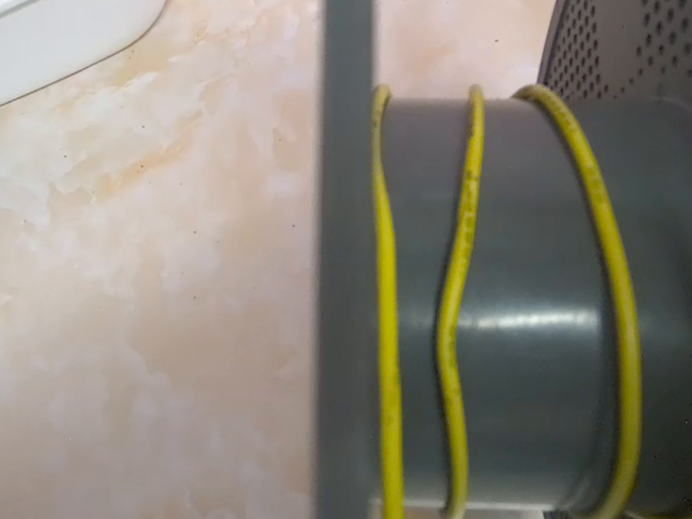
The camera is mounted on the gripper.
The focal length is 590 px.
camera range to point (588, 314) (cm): 9.5
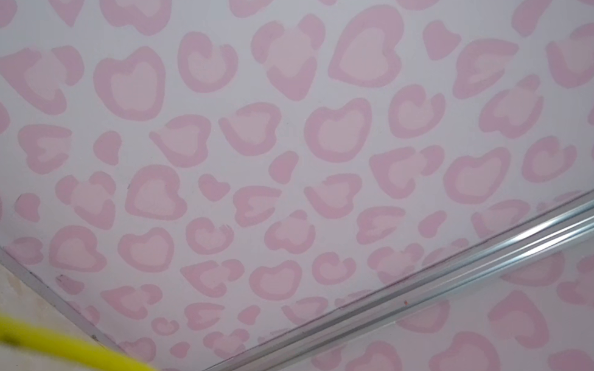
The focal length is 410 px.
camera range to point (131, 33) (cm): 37.6
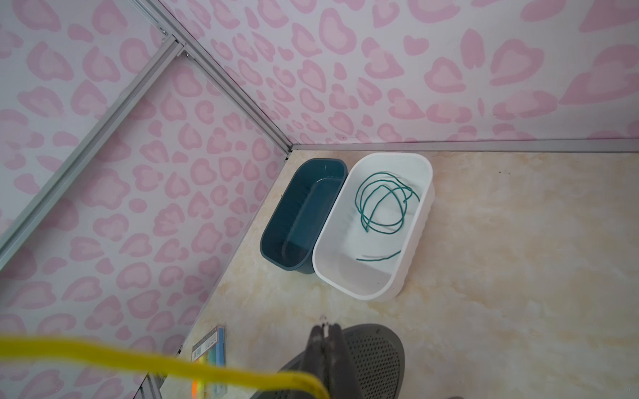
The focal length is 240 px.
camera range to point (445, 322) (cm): 32.8
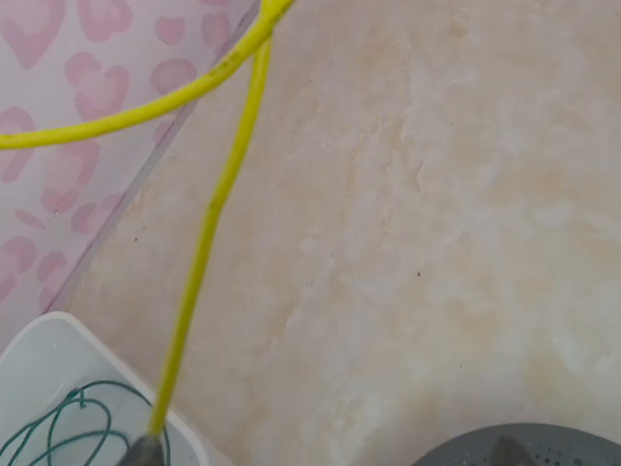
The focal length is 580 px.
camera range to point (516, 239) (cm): 40.7
